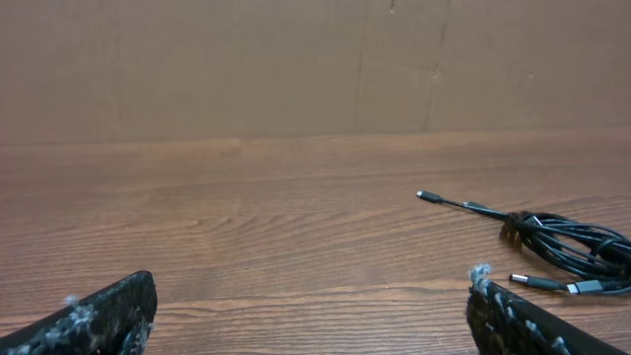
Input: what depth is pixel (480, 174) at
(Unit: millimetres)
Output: Around 495mm.
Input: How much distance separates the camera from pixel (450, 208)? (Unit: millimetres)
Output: Around 416mm.
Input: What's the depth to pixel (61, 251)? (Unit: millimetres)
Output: Around 339mm.
